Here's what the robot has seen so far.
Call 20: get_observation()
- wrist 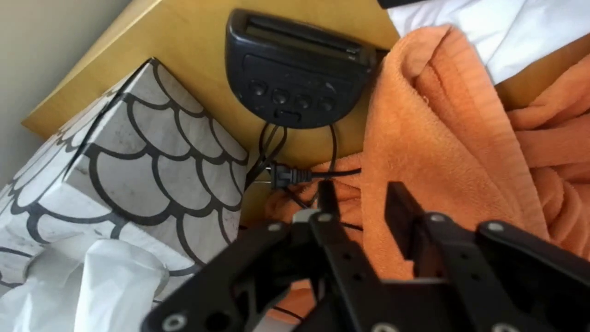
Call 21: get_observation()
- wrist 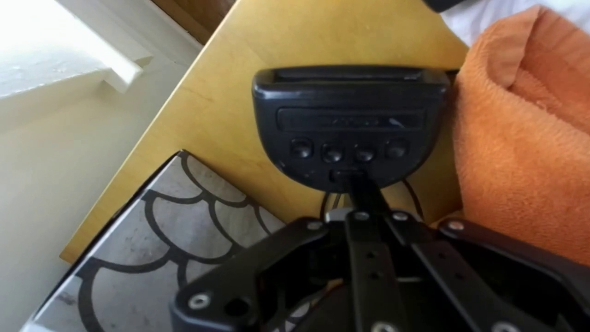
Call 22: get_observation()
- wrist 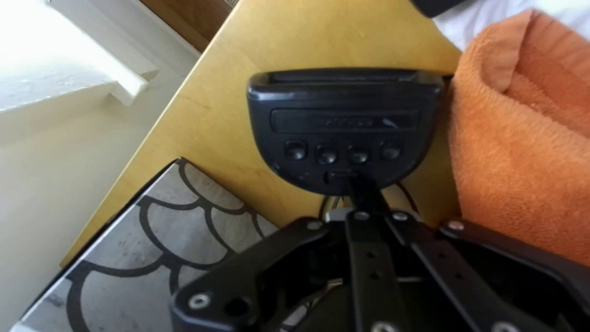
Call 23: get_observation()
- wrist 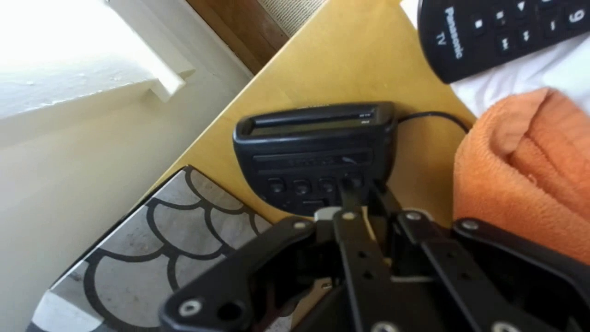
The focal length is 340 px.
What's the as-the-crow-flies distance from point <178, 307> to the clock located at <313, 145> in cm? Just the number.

12.3

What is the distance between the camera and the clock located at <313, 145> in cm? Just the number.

19.0

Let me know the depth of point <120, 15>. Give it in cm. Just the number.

48.6

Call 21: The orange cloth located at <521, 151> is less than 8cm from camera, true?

No

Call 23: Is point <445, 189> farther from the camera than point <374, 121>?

Yes

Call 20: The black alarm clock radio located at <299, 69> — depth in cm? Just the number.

20.8

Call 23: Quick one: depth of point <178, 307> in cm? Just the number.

8.3

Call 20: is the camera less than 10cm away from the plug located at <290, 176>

No

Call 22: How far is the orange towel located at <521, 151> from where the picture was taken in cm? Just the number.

15.0

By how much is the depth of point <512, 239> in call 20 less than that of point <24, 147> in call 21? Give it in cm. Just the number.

22.9

